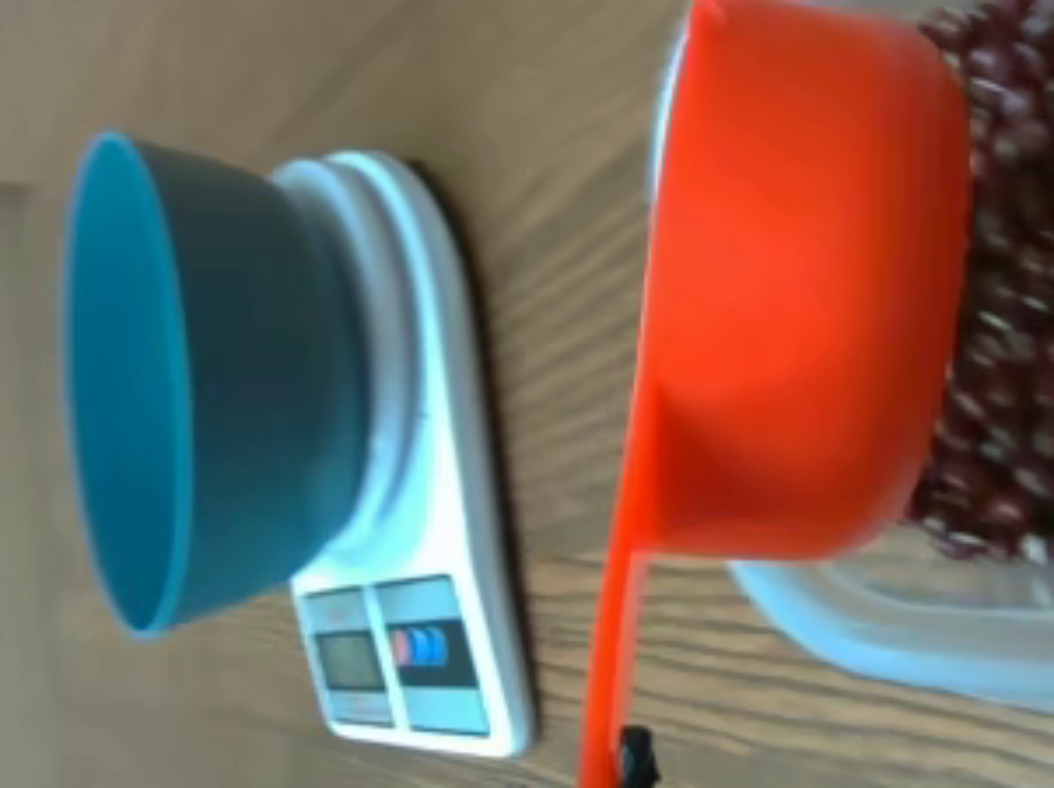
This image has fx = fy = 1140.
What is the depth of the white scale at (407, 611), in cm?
39.9
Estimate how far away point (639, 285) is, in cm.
31.7
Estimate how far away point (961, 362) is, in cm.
18.5
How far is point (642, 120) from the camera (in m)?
0.311
